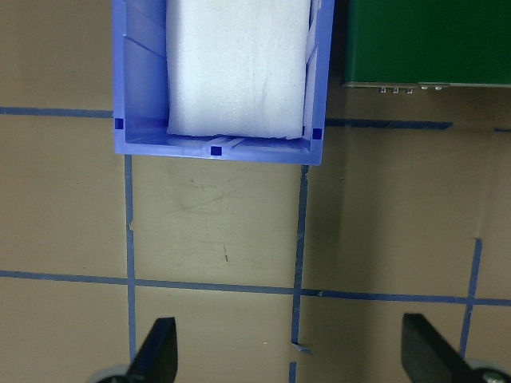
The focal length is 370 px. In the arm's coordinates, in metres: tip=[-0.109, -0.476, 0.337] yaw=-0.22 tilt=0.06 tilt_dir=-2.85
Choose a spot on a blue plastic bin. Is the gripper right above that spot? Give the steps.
Blue plastic bin: at (140, 89)
Going straight down, the gripper lands at: (281, 199)
Offset right in the picture ≈ -0.144 m
Offset up in the picture ≈ 0.135 m
Picture right, in the arm's axes = (cos(yaw), sin(yaw)) = (cos(-0.22), sin(-0.22)) = (0.976, -0.218)
Picture up, in the arm's axes = (-sin(yaw), cos(yaw)) = (0.218, 0.976)
Move = offset right × picture right + offset up × picture up = -0.144 × (0.976, -0.218) + 0.135 × (0.218, 0.976) = (-0.111, 0.163) m
Goal = tip + move = (-0.109, -0.476) + (-0.111, 0.163) = (-0.220, -0.313) m
Distance to move = √((-0.111)² + 0.163²) = 0.197 m
Lined up (within 0.02 m)? 0.197 ≥ 0.02, so no
